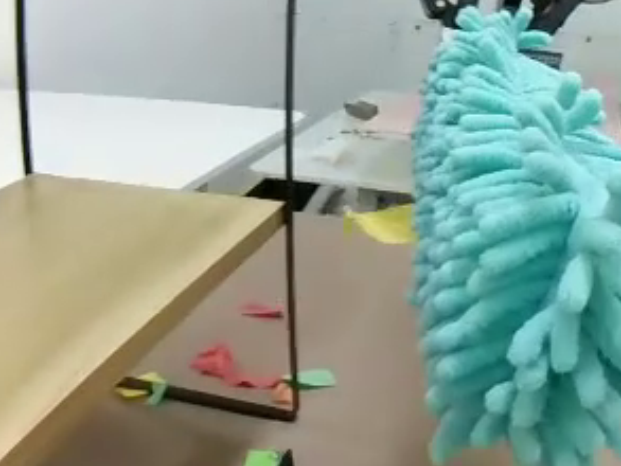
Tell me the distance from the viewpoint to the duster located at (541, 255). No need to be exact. I'd say 18 cm.
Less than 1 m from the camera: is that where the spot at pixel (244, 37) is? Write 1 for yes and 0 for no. 0
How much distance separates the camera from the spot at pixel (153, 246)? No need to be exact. Approximately 41 cm.
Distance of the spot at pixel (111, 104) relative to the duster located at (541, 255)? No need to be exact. They're about 151 cm apart.
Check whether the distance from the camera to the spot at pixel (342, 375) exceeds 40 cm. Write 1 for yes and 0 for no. 1
